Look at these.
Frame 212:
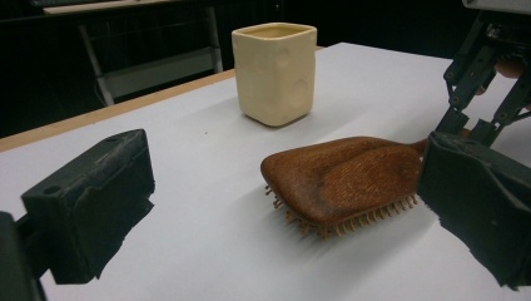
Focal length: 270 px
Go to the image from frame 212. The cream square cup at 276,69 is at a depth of 29.5 cm.
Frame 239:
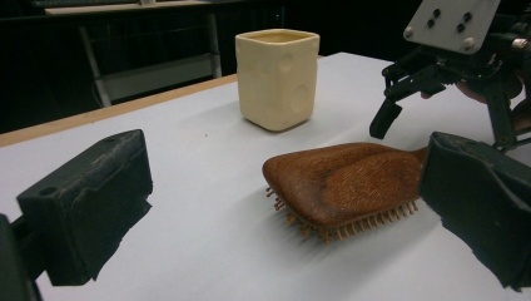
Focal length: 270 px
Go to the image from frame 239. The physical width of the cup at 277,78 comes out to 9.7 cm.
